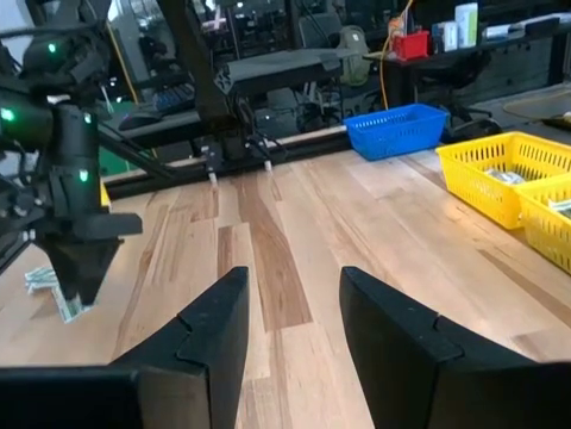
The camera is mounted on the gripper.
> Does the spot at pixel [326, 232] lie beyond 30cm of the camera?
yes
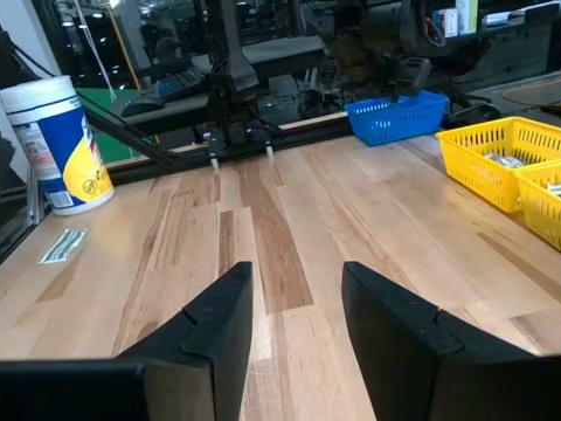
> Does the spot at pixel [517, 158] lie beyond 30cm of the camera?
yes
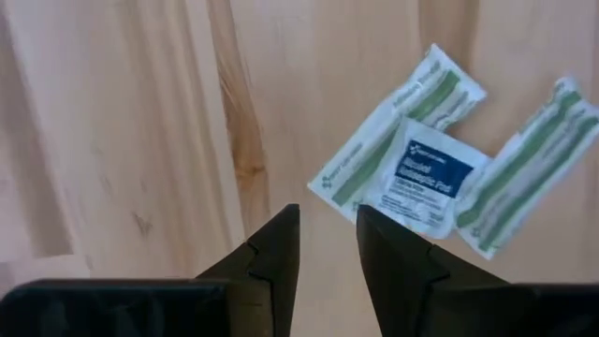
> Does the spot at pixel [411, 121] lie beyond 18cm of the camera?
no
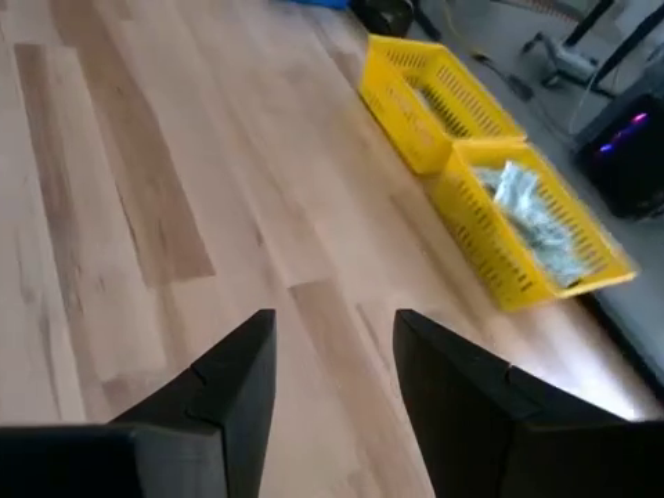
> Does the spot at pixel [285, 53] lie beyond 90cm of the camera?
no
